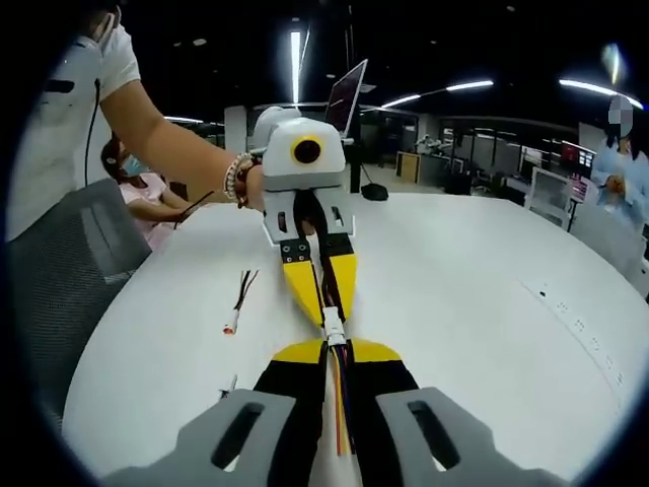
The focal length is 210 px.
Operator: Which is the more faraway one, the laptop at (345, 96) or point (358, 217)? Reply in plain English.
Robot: The laptop at (345, 96) is deeper.
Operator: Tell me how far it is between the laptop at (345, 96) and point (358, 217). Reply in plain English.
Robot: roughly 40.7 cm
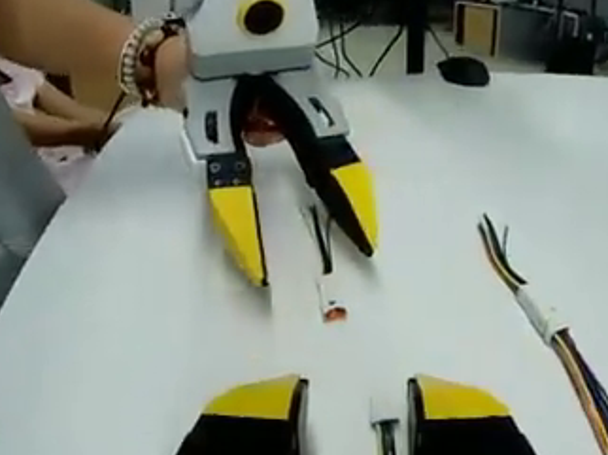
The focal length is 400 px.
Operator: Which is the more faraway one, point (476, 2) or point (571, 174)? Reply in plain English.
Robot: Point (476, 2) is deeper.
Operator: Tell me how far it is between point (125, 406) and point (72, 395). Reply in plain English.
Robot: roughly 3.1 cm
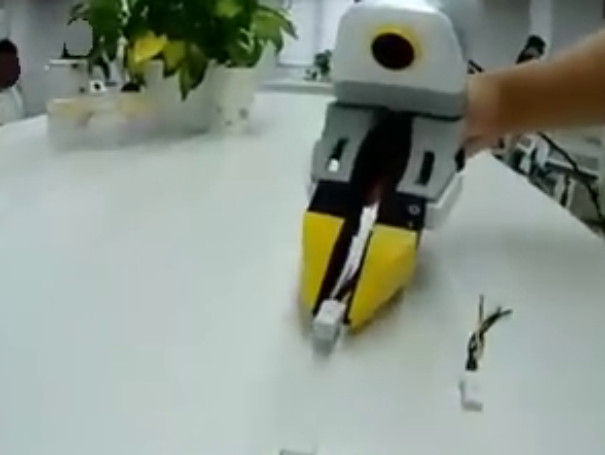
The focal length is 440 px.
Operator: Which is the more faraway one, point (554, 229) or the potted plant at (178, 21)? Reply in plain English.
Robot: The potted plant at (178, 21) is deeper.
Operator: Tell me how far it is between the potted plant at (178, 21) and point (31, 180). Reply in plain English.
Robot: roughly 32.5 cm
